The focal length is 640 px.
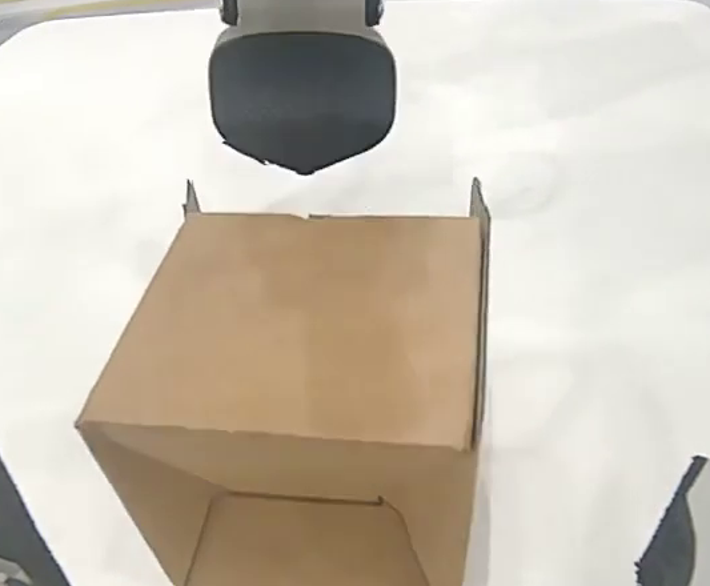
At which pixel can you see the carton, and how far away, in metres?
(303, 344), 0.139 metres

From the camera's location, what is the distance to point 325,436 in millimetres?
119

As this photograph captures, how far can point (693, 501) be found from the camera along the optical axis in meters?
0.100

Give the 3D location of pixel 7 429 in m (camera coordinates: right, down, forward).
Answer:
(-0.133, 0.051, 0.236)

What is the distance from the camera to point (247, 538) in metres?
0.157

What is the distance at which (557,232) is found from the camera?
0.311 metres

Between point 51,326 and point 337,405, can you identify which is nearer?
point 337,405

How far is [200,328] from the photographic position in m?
0.147

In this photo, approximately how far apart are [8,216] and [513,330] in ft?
0.928

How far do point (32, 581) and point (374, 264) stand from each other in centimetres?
10.5

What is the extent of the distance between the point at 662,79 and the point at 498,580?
0.381 metres

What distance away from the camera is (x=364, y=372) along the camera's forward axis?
5.17 inches

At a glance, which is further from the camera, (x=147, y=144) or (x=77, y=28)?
(x=77, y=28)

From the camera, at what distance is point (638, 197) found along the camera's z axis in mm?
331

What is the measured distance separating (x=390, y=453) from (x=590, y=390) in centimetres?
13.8

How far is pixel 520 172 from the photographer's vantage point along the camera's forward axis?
35.8 centimetres

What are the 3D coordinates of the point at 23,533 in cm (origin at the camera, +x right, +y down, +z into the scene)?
(-4.8, 3.4, 8.6)
